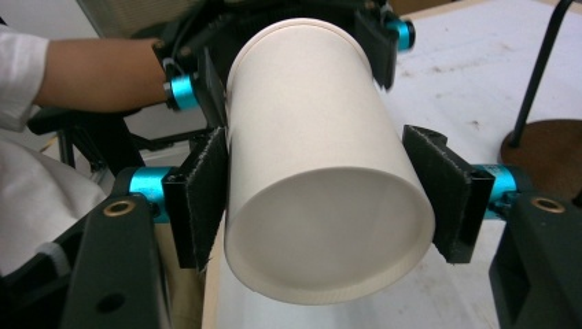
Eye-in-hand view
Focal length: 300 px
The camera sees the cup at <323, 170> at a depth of 0.065 m.
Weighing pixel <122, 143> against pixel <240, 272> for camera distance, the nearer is pixel <240, 272>.
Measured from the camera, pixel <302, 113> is 0.079 m away.
